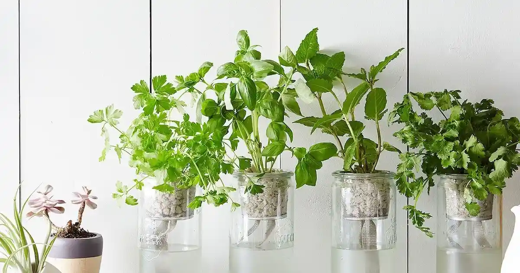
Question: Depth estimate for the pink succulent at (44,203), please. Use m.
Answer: 1.18 m.

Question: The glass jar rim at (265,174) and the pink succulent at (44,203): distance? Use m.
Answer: 0.33 m.

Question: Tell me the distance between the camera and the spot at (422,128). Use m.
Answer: 1.15 m.

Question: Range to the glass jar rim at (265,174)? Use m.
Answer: 1.16 m.

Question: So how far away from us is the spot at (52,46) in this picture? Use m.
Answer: 1.30 m.

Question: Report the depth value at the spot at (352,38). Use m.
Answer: 1.27 m.

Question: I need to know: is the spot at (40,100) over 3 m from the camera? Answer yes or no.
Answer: No.

